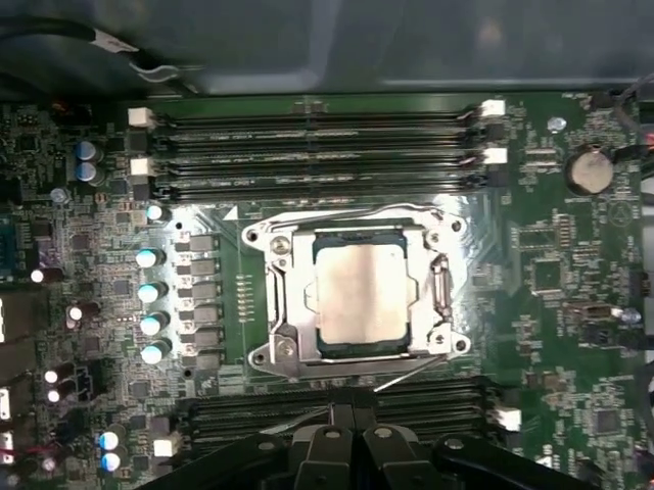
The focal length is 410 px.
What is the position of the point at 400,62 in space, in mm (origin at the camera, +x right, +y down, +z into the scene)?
(30, -76, 163)

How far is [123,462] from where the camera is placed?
17.8 cm

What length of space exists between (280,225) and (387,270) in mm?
52

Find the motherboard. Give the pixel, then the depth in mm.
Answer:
(572,305), 197 mm

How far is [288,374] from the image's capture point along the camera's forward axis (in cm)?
18.6

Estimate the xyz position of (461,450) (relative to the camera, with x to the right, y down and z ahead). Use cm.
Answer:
(3.6, 5.3, 10.6)

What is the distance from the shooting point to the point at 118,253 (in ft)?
0.590

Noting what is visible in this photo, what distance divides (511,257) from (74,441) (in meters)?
0.219

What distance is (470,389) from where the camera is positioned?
191 mm

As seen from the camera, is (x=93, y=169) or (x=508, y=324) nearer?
(x=93, y=169)

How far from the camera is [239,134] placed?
0.182 m

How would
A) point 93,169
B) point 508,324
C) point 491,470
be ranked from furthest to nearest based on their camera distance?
point 508,324 → point 93,169 → point 491,470

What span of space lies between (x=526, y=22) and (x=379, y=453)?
144 mm

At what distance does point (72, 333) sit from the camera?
17.9cm

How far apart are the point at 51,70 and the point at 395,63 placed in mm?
132

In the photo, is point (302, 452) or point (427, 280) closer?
point (302, 452)

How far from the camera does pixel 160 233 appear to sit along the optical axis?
0.594ft

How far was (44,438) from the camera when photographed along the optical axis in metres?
0.178
